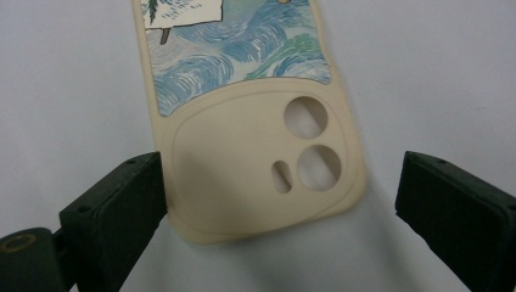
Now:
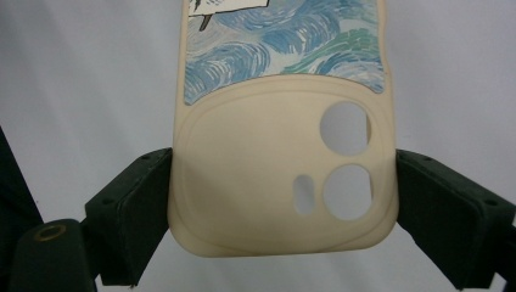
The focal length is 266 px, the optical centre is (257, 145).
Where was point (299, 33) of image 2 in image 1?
moved
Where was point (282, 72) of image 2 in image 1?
moved
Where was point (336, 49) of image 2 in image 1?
moved
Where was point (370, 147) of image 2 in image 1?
moved
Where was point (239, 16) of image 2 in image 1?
moved
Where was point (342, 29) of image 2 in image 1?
moved
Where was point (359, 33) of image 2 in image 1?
moved
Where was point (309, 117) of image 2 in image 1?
moved
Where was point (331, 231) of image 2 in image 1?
moved
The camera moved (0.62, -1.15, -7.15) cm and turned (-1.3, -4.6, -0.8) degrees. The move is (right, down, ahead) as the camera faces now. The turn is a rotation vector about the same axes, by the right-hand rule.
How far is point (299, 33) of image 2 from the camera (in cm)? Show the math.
Same point in image 1: it moved, so can't triangulate
Estimated depth ≈ 8.6 cm
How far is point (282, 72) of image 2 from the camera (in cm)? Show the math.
Same point in image 1: it moved, so can't triangulate
Estimated depth ≈ 8.4 cm
